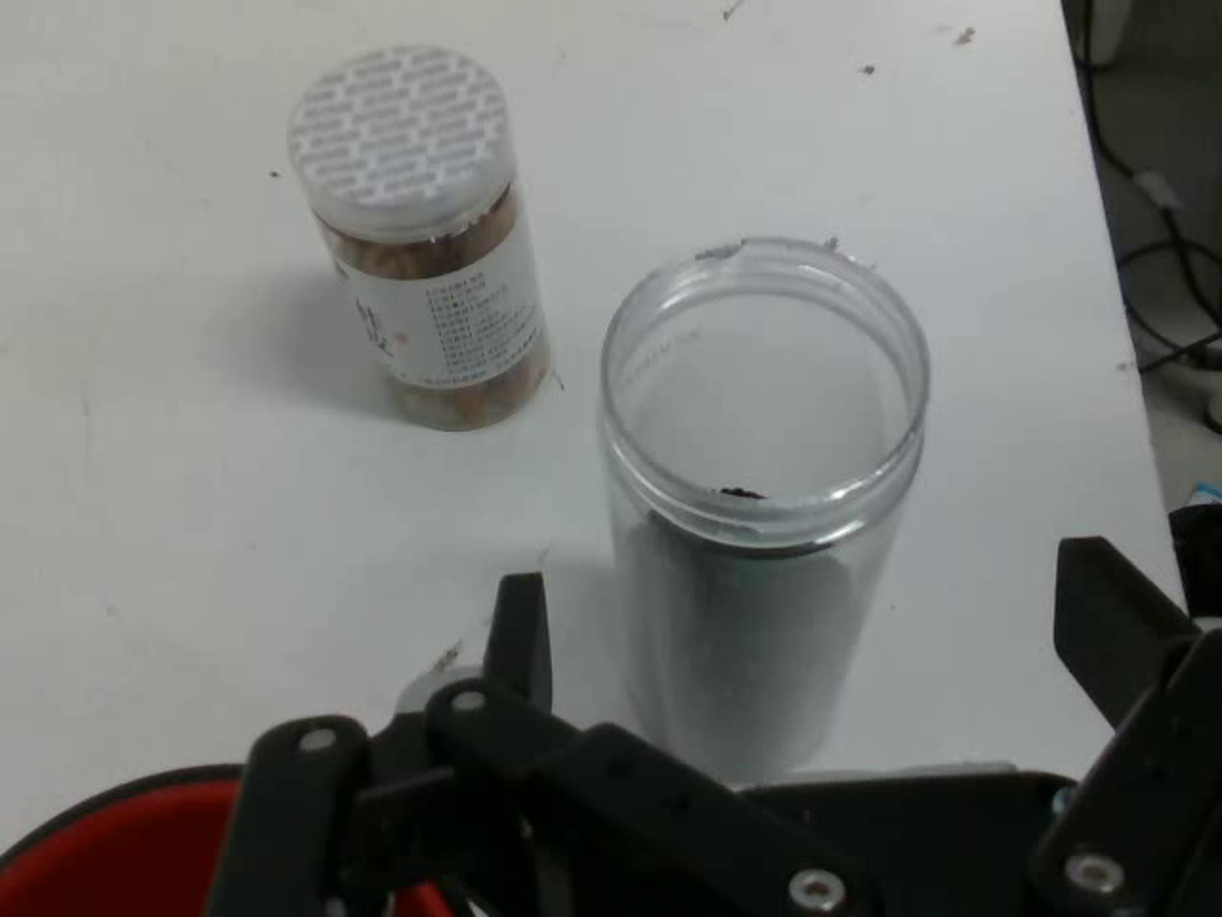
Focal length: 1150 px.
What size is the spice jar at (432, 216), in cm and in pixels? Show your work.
Physical size: about 12.9 cm
Opposite edges: (369, 54), (509, 413)
Apparent size = sqrt((509 - 369)^2 + (413 - 54)^2) = 385 px
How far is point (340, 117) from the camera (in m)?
0.34
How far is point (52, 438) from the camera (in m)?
0.42
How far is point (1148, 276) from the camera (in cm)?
109.8
